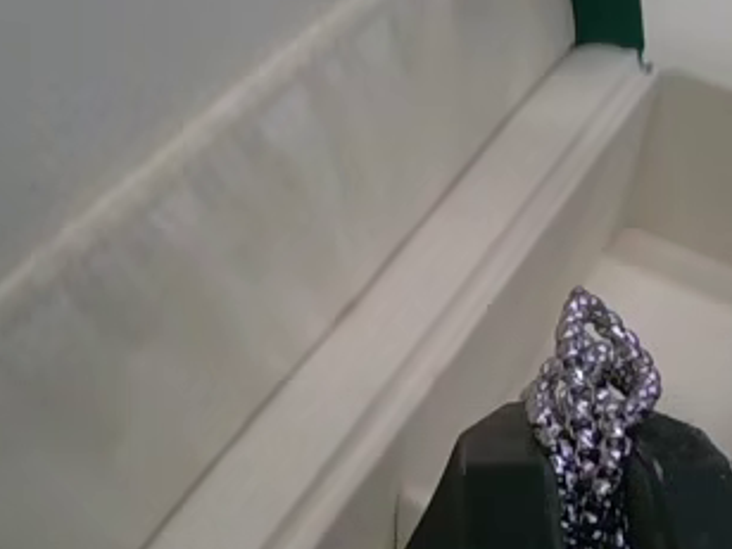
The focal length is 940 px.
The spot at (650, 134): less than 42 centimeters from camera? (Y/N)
Y
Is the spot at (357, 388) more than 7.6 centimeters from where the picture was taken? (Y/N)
Y
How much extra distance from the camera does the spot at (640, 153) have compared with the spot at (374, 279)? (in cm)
Approx. 5.1 centimeters
